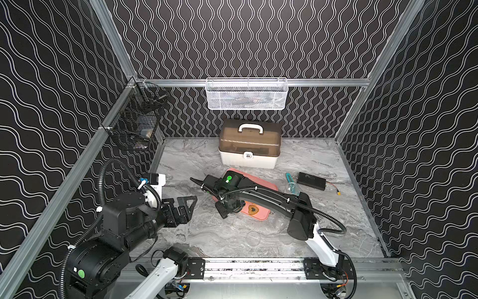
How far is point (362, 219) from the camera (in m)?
0.889
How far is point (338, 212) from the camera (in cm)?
91.1
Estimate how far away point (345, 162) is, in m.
1.174
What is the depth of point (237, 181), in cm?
57.3
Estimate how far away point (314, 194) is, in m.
0.973
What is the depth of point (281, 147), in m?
1.173
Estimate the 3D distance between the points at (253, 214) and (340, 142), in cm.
80.4
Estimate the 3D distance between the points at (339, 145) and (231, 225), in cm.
91.1
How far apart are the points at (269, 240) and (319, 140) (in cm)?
73.5
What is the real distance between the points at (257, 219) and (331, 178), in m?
0.489
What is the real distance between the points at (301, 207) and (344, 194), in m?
0.548
